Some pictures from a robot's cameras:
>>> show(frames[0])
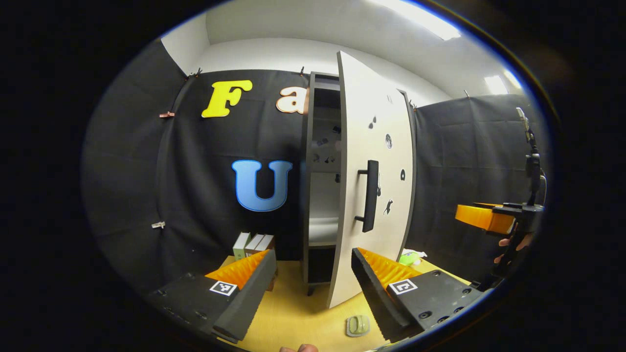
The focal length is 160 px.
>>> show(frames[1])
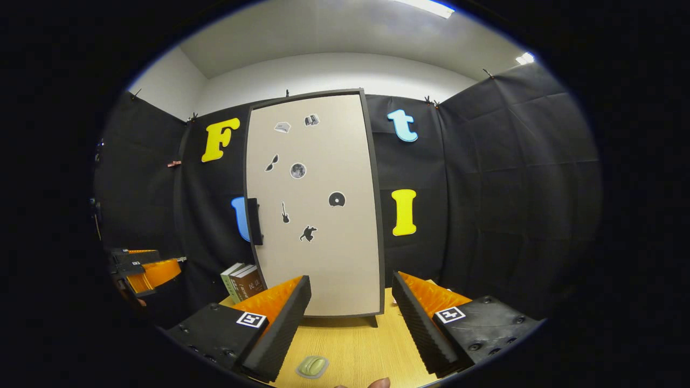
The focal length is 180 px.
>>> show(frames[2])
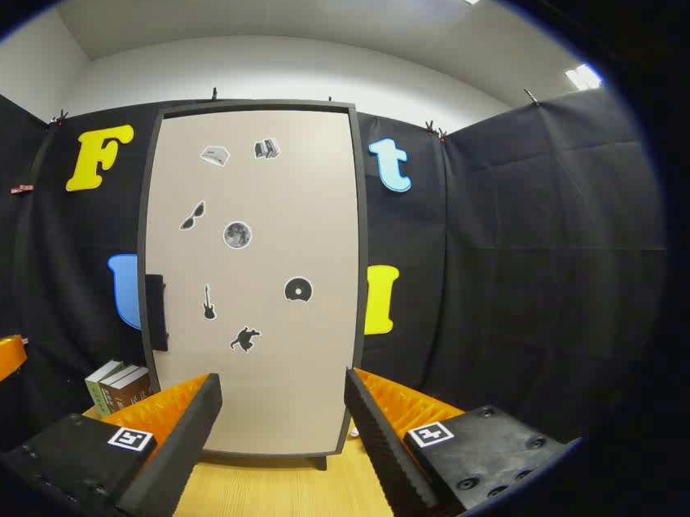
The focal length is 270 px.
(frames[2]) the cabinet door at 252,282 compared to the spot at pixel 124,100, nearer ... the cabinet door at 252,282
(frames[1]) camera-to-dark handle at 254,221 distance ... 380 millimetres
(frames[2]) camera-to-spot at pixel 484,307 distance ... 863 millimetres
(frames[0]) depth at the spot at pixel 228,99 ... 747 millimetres
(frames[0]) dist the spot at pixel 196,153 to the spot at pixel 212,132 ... 165 millimetres
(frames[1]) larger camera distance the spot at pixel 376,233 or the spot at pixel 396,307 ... the spot at pixel 396,307
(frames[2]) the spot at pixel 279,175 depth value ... 358 millimetres
